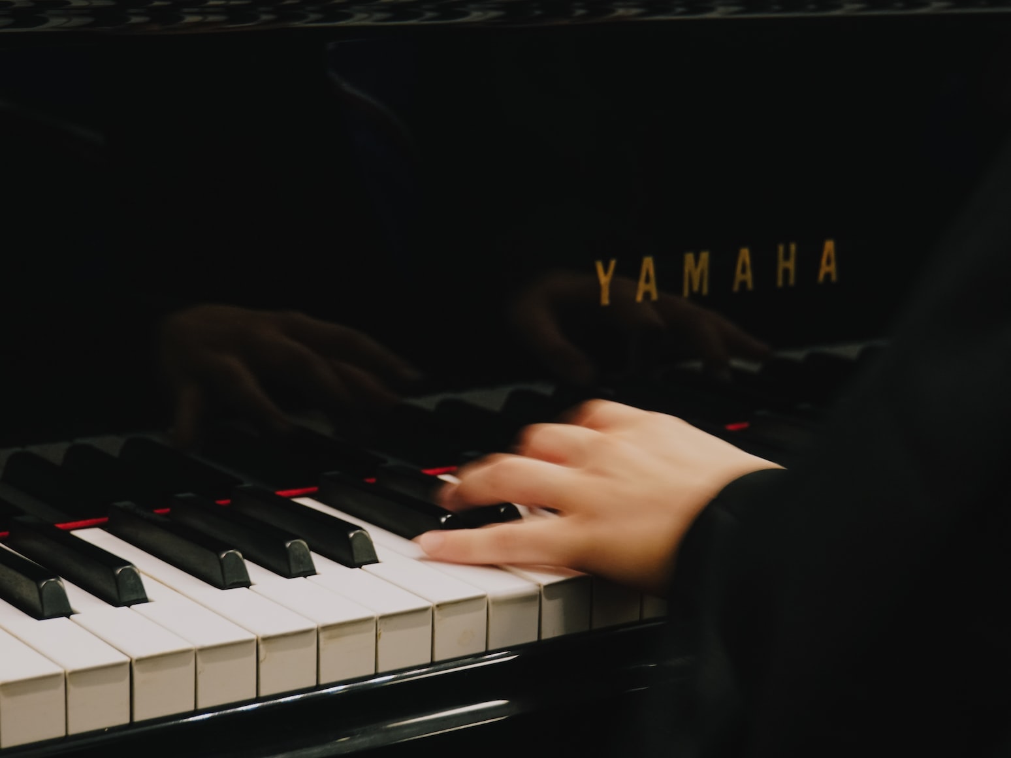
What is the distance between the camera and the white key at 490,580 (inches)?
About 30.6 inches.
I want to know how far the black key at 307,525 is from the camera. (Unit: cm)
Somewhere near 82.2 centimetres.
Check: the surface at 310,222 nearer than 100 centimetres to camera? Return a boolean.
true
